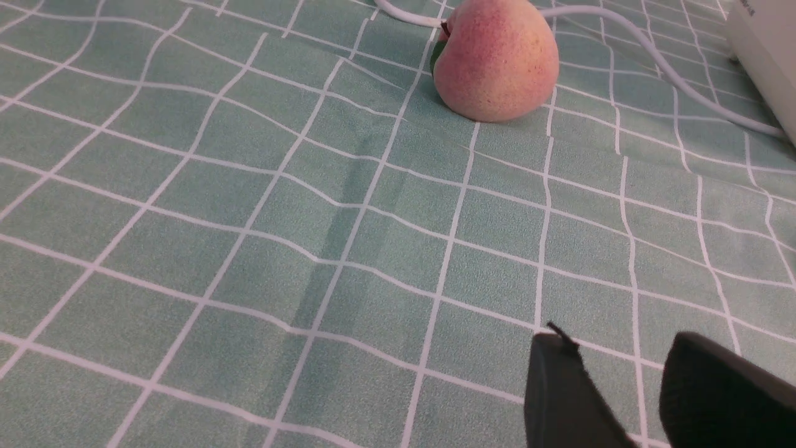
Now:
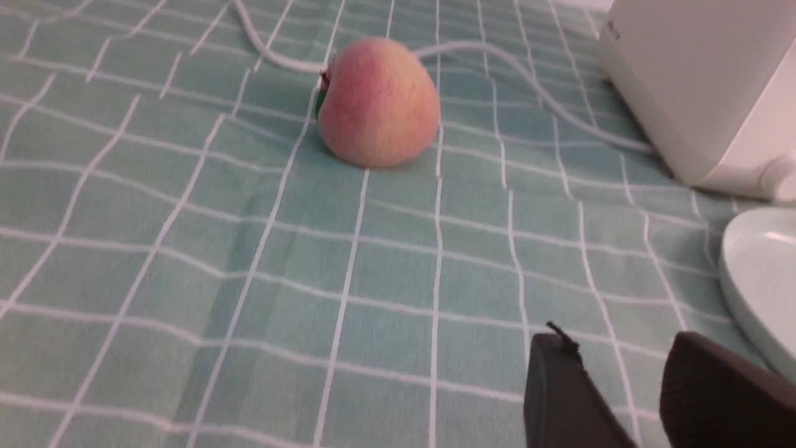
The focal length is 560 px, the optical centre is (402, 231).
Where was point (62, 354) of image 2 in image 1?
[195, 254]
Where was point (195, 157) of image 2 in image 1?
[315, 95]
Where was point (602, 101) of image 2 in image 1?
[726, 79]
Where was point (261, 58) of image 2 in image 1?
[378, 9]
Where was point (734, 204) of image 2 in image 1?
out of view
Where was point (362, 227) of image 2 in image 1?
[470, 176]
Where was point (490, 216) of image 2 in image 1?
[601, 180]
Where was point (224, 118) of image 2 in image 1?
[343, 62]
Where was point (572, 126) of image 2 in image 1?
[693, 99]
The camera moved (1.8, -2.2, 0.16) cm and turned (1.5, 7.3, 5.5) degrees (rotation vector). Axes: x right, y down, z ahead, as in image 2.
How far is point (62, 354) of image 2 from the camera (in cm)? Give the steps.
Match in image 1: (195, 254)
Lens distortion: small
Corrected for the turn = (195, 254) rotated by (-1.5, -7.3, -5.5) degrees = (113, 295)
Disparity in y = 295 - 354 = -59 px
Pixels from centre = 295 - 231 = 64 px
Depth = (focal length * move down - pixels from centre * move ahead) / disparity = (560 * (-2.2) - 64 * 0.16) / (-59) = (-1232 - 10.24) / (-59) = -1242.24 / (-59) = 21.1 cm
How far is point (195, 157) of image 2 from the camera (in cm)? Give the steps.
Match in image 1: (315, 95)
Lens distortion: small
Corrected for the turn = (315, 95) rotated by (-1.5, -7.3, -5.5) degrees = (228, 119)
Disparity in y = 119 - 157 = -38 px
Pixels from centre = 119 - 231 = -112 px
Depth = (focal length * move down - pixels from centre * move ahead) / disparity = (560 * (-2.2) - (-112) * 0.16) / (-38) = (-1232 - (-17.92)) / (-38) = -1214.08 / (-38) = 31.9 cm
